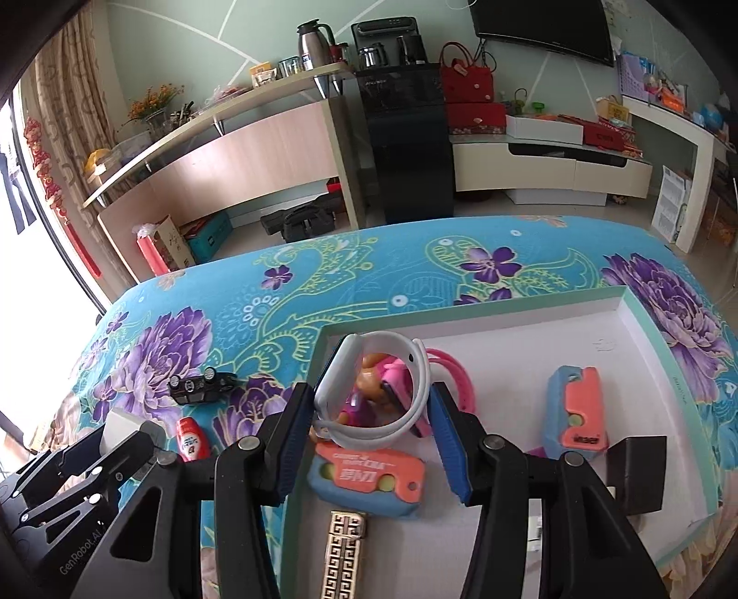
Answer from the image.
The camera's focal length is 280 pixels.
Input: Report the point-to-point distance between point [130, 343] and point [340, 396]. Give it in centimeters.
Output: 40.8 cm
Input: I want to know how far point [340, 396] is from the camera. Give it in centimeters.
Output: 11.4 cm
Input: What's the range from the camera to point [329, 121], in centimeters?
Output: 70.2 cm
